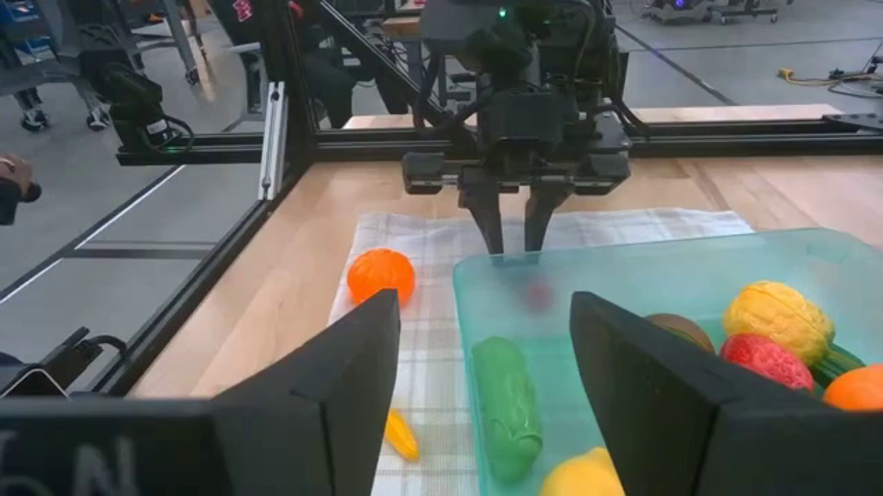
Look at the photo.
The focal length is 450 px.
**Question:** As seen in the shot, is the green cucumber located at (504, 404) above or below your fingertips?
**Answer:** The green cucumber located at (504, 404) appears below the fingertips in the shot.

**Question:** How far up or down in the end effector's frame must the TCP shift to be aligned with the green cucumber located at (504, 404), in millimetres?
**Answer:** The up/down move of the end effector in its own frame that lines it up with the green cucumber located at (504, 404) is 110 mm down.

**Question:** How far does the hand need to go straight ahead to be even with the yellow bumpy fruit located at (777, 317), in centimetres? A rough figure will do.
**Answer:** 13 cm along the approach axis.

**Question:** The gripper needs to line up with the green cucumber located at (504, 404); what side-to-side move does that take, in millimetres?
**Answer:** It comes to 24 mm right.

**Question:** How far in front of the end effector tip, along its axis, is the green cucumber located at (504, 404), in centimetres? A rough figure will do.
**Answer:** Something like 10 cm.

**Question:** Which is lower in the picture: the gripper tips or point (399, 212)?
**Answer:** The gripper tips are lower in the picture.

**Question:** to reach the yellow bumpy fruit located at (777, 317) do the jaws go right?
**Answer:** Yes

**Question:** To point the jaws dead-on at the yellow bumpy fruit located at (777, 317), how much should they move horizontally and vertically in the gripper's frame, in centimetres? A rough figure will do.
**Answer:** It's 19 cm right and 8 cm down in the gripper's frame.

